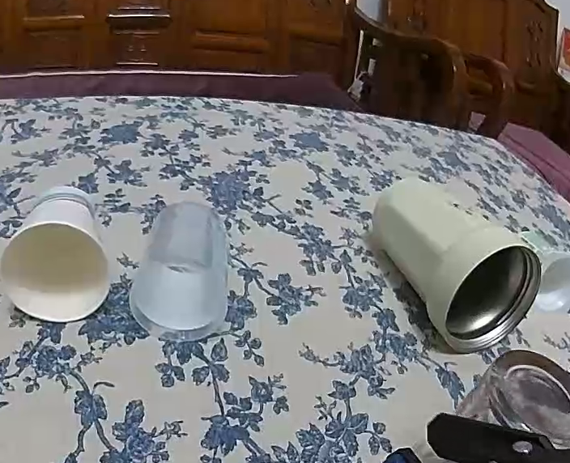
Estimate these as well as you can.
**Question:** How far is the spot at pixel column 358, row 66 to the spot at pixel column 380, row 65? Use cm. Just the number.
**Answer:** 14.9

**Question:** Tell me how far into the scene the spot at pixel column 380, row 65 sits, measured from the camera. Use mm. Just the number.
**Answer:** 1174

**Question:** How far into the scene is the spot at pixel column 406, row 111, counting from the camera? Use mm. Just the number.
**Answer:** 1049

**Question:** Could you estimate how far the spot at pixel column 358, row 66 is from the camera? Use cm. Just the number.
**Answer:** 131.3

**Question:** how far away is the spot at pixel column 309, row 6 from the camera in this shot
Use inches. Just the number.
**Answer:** 52.1

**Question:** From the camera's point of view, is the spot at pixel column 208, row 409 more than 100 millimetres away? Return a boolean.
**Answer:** True

